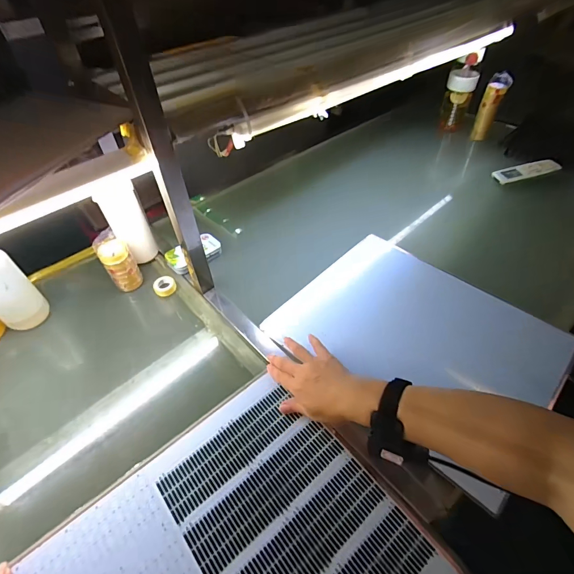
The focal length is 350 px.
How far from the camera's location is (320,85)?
57.9cm

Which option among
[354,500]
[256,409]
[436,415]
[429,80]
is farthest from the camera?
[429,80]

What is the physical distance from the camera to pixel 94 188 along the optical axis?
60.0cm

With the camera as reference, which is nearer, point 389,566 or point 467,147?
point 389,566

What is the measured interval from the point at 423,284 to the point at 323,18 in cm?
69.9

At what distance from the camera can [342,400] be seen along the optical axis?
426mm

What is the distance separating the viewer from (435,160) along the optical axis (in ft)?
3.637

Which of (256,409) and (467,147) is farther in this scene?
(467,147)

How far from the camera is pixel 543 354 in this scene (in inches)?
24.62

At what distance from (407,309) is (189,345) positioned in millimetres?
511

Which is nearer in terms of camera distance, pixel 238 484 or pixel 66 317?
pixel 238 484

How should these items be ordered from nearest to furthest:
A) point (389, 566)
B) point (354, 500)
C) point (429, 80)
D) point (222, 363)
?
point (389, 566) < point (354, 500) < point (222, 363) < point (429, 80)

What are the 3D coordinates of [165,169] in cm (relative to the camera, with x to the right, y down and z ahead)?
(-16.7, -16.2, 48.2)

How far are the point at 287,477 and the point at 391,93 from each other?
3.328ft

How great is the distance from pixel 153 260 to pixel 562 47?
172.7 centimetres

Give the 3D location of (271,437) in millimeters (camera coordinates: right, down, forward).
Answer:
(-21, 210, 489)

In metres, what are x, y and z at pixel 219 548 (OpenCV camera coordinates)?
(-0.078, 0.304, 0.408)

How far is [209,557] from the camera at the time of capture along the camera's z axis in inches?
15.80

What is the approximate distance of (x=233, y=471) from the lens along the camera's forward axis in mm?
464

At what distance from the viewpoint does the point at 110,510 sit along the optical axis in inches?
17.15

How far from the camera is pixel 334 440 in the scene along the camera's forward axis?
18.95 inches

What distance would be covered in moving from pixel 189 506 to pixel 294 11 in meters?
1.095

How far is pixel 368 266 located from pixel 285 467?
52.0cm
